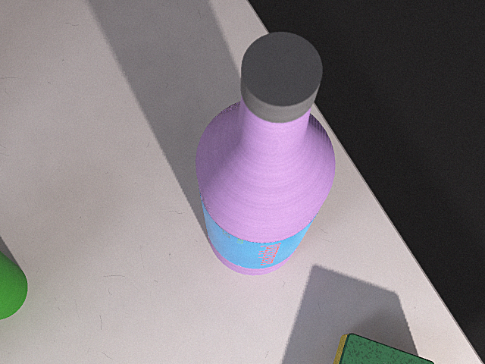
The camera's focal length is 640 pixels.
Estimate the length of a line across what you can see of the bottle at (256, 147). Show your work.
True size ~ 7.2 cm
Edge pixels: (209, 123), (330, 186)
Apparent size = sqrt((330 - 209)**2 + (186 - 123)**2) = 136 px
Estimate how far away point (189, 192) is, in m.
0.531
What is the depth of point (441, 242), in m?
1.459
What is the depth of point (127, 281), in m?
0.510
